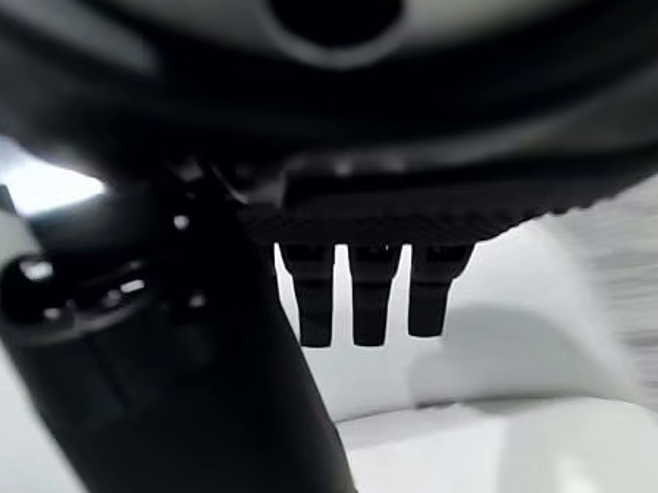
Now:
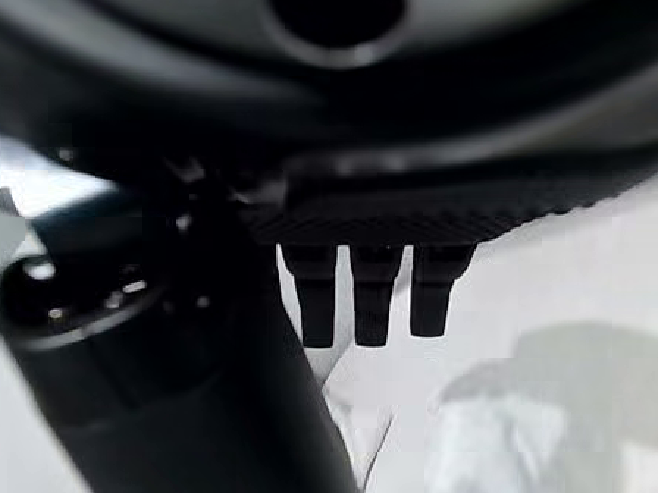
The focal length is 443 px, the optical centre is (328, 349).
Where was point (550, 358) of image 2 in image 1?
out of view
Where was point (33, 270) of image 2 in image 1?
on the gripper
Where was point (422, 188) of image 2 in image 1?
on the gripper
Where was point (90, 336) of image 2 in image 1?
on the gripper
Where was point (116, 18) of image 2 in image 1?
on the gripper
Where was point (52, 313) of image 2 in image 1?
on the gripper
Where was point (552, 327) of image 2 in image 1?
out of view
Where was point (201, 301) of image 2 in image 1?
on the gripper
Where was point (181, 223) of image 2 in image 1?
on the gripper
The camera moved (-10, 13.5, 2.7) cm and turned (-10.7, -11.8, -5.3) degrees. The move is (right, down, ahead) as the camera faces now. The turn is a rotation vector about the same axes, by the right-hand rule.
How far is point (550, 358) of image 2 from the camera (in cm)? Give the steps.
In image 1: out of view, so can't triangulate
Estimated depth ~ 34.3 cm
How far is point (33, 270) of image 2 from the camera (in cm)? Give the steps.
In image 1: it moves with the camera, so can't triangulate
Estimated depth ~ 5.0 cm
